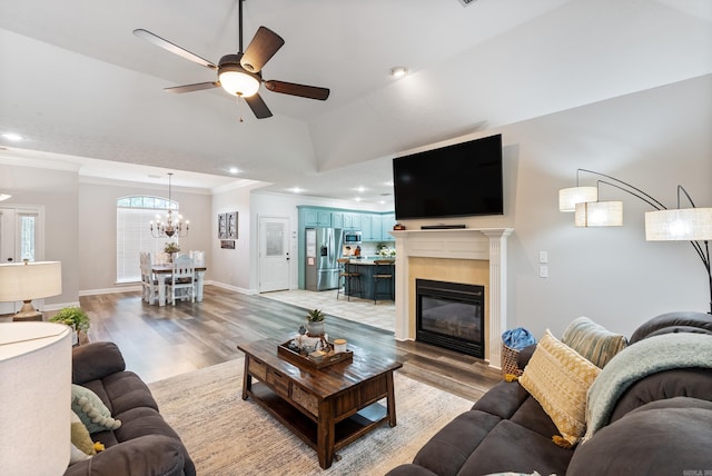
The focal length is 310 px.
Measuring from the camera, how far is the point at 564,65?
2783 mm

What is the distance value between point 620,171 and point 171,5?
3977mm

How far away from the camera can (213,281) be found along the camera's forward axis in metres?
9.38

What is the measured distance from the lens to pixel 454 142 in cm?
393

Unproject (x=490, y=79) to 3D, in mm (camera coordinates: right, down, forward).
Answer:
(1347, -1593, 3123)

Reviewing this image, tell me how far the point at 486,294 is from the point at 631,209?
159 cm

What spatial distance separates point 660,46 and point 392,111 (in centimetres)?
240

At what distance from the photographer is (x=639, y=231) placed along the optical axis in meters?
2.74

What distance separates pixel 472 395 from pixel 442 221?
2.09 metres

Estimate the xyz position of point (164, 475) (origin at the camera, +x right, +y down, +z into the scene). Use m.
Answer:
(-0.70, 0.86, 1.13)

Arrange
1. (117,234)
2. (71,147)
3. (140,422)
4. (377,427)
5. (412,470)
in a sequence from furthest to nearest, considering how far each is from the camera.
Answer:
(117,234)
(71,147)
(377,427)
(140,422)
(412,470)

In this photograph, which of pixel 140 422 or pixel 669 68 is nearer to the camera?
pixel 140 422

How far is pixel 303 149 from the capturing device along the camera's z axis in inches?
205

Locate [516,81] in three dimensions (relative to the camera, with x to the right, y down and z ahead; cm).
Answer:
(159, -154, 307)

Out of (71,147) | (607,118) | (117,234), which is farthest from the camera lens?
(117,234)

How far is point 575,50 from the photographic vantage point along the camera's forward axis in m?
2.65

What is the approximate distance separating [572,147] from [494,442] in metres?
2.89

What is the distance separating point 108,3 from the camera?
2.32 metres

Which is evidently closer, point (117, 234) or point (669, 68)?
point (669, 68)

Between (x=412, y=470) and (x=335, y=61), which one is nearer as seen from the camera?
(x=412, y=470)

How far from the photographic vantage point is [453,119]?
3678 mm

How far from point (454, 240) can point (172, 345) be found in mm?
3974

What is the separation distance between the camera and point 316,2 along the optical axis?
7.65 feet
